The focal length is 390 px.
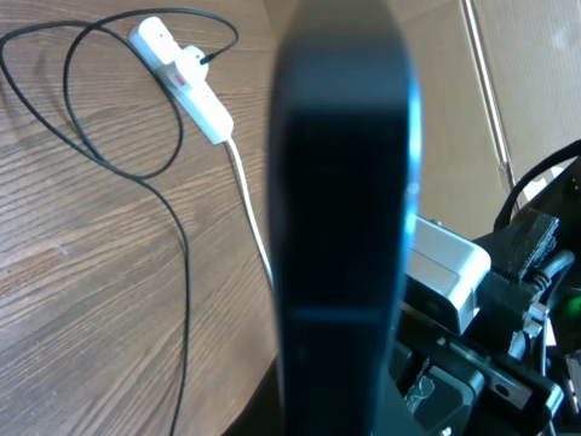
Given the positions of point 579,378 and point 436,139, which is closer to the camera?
point 579,378

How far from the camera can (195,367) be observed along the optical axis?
53.2 centimetres

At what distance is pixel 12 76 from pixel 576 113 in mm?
1000

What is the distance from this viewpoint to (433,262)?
5.33 inches

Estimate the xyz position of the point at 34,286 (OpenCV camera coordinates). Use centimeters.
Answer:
(-24.3, 6.5, 38.5)

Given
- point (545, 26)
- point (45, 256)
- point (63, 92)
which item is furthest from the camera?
point (545, 26)

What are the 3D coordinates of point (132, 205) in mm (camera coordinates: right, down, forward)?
(-198, -16, 504)

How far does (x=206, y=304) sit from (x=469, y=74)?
755 mm

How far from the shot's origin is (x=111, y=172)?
0.489 metres

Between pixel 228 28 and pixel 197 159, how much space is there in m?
0.337

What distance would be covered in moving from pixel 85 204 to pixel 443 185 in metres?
0.811

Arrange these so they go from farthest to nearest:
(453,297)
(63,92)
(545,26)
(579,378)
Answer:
(545,26)
(63,92)
(579,378)
(453,297)

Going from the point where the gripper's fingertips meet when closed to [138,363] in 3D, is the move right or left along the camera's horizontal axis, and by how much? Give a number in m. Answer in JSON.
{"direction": "left", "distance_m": 0.179}

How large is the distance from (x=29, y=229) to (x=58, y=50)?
0.711 ft

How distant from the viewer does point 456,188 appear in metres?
0.965

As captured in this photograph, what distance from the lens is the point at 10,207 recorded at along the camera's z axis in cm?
38.3

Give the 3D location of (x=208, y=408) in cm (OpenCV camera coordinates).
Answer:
(-11.0, 25.8, 53.5)

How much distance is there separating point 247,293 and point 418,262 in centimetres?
55.0

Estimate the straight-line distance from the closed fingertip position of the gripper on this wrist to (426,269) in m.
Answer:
0.061

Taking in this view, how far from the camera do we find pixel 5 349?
1.159 ft

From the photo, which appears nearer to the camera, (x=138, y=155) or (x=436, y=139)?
(x=138, y=155)

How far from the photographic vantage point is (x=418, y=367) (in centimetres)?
17.5

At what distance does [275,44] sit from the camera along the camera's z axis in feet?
3.235

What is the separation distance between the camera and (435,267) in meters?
0.134

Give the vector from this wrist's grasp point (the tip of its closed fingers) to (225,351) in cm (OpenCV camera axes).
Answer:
(-9.9, 16.4, 49.2)

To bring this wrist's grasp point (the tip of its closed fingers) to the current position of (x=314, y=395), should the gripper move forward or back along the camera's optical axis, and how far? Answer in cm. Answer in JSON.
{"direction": "back", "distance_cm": 3.7}

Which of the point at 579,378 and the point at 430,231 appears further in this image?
the point at 579,378
